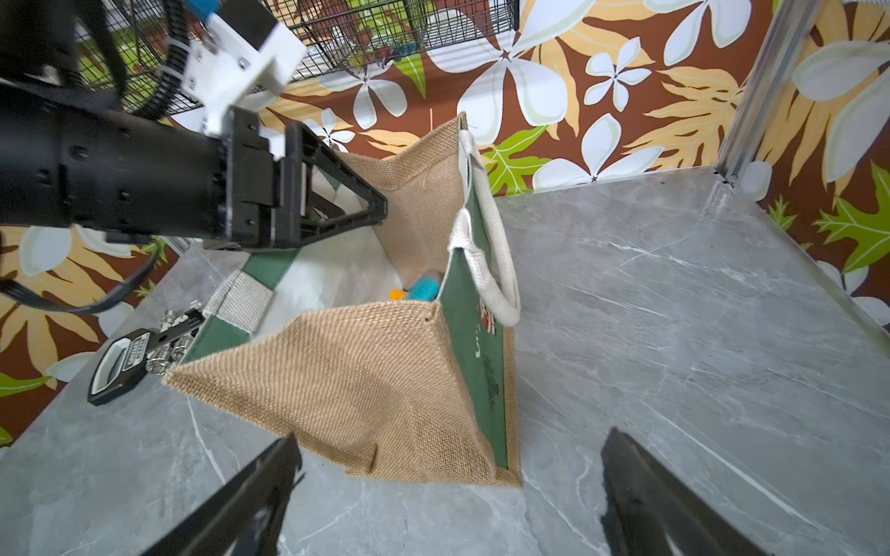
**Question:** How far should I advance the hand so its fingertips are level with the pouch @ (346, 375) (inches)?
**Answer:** About 4.3in

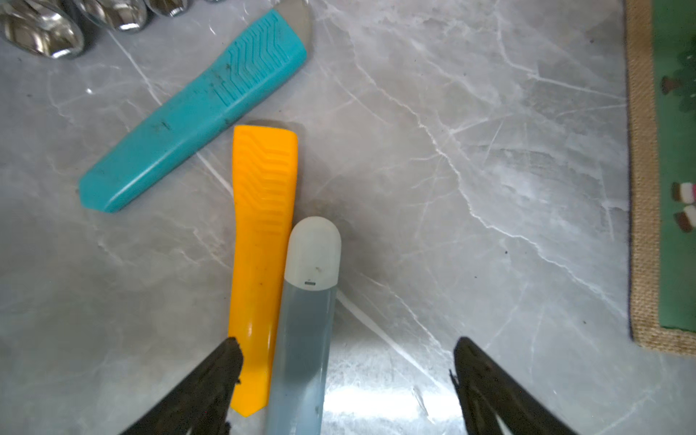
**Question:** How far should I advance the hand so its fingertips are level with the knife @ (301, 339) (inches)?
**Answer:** About 0.7in

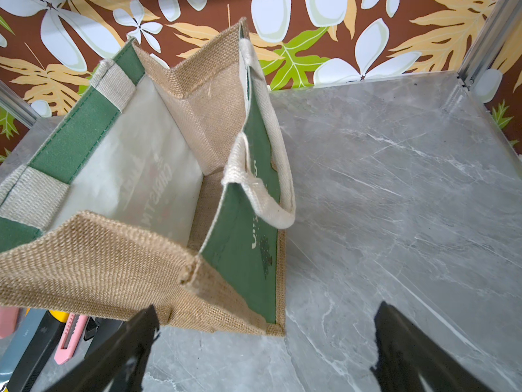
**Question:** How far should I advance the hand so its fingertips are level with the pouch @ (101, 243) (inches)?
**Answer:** About 1.6in

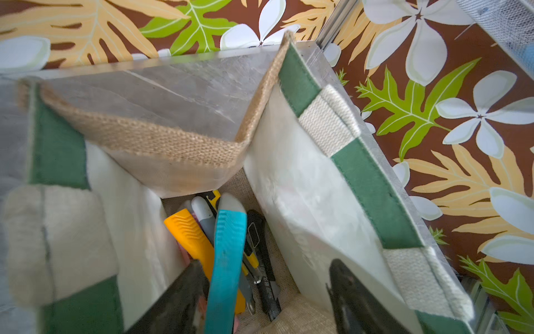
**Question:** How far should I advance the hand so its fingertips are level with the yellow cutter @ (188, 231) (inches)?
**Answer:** About 4.4in

